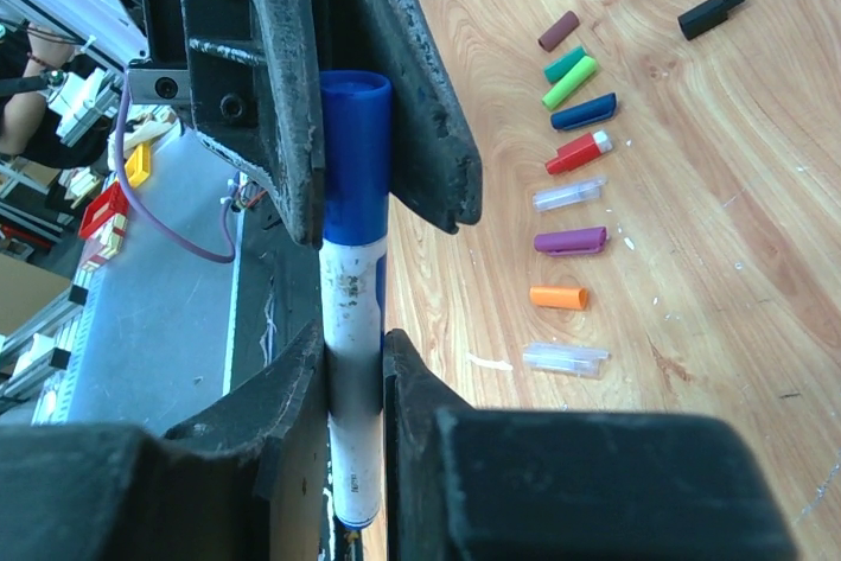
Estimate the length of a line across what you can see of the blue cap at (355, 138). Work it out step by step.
Physical size ≈ 3.3 cm
Edges: (355, 71), (355, 244)
Size in the image = 244 - 71 = 173 px
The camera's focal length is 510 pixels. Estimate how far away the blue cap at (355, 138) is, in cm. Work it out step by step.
Distance from the camera = focal length × physical size / size in the image = 510 × 3.3 / 173 = 9.7 cm
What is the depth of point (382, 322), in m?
0.12
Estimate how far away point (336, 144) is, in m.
0.09
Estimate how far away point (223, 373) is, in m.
0.48
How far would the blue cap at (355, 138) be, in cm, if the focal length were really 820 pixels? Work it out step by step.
Distance from the camera = focal length × physical size / size in the image = 820 × 3.3 / 173 = 15.6 cm
